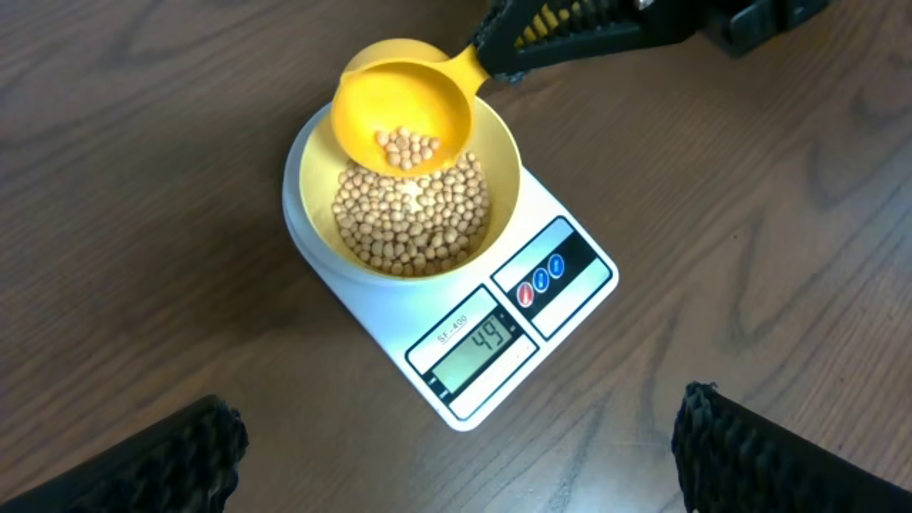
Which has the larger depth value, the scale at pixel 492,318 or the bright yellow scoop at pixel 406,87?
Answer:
The scale
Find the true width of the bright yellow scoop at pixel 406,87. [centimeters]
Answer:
6.2 centimeters
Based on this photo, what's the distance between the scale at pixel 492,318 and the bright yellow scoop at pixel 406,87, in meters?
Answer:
0.151 meters
